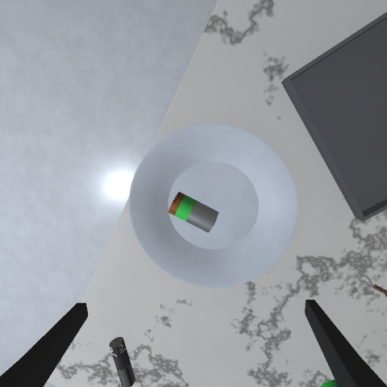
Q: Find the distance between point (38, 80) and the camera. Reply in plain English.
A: Point (38, 80) sits about 1.120 metres away.
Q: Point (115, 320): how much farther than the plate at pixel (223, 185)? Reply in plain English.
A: 0.062 metres farther.
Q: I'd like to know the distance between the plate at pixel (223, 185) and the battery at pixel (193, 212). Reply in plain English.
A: That's roughly 0.047 metres.
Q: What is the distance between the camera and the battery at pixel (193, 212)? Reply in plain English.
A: Approximately 0.269 metres.
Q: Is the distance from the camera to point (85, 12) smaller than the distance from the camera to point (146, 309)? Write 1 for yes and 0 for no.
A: 0
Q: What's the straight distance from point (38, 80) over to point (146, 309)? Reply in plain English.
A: Just about 1.166 metres.
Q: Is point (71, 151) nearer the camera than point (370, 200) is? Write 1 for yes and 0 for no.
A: 0
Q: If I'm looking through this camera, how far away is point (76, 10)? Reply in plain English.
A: It's 1.040 metres away.
